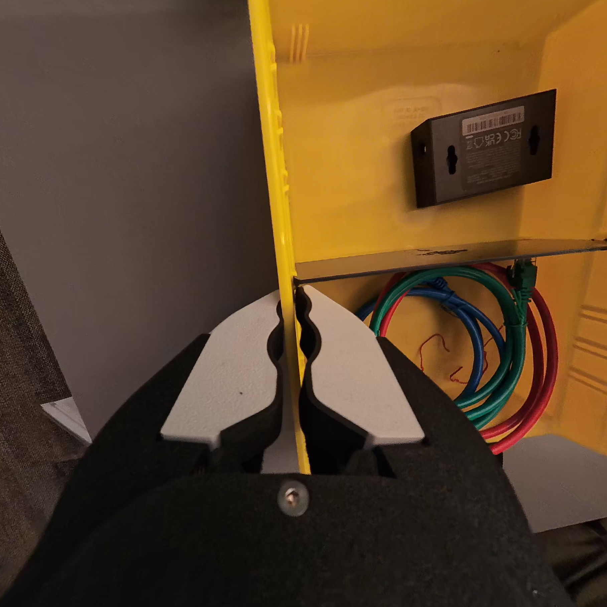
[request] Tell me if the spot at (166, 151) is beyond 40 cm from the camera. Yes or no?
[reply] no
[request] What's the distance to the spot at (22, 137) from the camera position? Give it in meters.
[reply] Approximately 0.167 m.
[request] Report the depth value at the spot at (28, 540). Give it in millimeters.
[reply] 1097 mm from the camera.
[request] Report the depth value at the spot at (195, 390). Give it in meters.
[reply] Its depth is about 0.073 m.
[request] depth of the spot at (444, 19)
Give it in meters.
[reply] Roughly 0.159 m from the viewpoint.
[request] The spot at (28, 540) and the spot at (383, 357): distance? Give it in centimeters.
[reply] Close to 185.9 cm.
